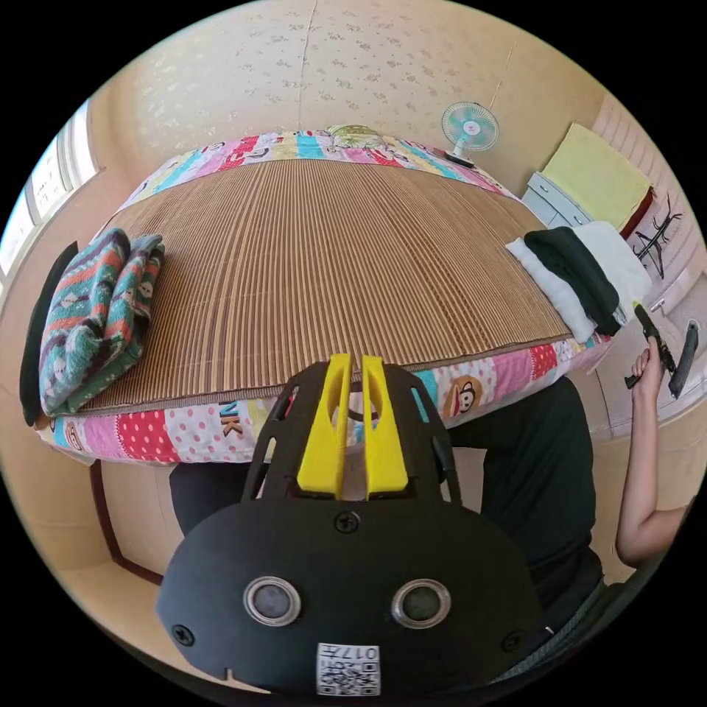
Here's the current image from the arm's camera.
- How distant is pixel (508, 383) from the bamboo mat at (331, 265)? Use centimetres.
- 33 centimetres
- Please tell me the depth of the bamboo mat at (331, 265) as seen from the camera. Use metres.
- 0.29 metres
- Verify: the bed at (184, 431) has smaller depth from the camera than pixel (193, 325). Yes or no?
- yes
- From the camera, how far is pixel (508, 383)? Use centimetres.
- 28 centimetres
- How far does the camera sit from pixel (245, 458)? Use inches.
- 8 inches
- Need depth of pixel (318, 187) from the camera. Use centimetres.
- 41 centimetres
